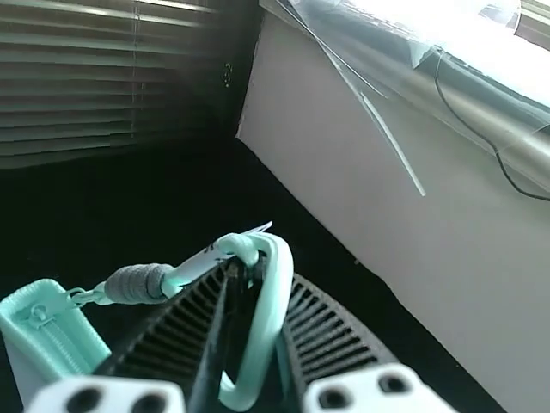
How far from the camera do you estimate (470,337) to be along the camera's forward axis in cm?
46.6

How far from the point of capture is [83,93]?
1.945 feet

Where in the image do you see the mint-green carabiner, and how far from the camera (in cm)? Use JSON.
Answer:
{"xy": [263, 247], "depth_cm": 12.4}

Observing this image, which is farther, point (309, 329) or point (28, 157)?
point (28, 157)

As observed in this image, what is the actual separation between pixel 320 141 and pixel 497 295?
1.072 feet

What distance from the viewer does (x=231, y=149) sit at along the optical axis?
78.3 cm

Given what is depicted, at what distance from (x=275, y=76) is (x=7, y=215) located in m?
0.456

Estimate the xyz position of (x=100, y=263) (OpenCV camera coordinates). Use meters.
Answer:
(-0.229, 0.071, 0.484)

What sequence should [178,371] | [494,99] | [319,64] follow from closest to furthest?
[178,371] < [494,99] < [319,64]

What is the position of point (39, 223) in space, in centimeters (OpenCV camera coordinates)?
(-32.0, 2.2, 50.6)

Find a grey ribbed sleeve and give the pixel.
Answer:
(138,280)

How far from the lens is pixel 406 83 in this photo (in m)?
0.439

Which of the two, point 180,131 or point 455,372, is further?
point 180,131

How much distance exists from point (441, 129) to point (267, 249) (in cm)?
36.9

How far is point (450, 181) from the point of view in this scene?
0.436m

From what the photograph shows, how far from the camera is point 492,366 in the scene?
0.451 m

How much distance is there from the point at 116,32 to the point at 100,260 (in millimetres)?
331

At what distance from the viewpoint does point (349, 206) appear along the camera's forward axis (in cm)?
59.1

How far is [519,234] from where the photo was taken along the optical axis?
38.6 centimetres
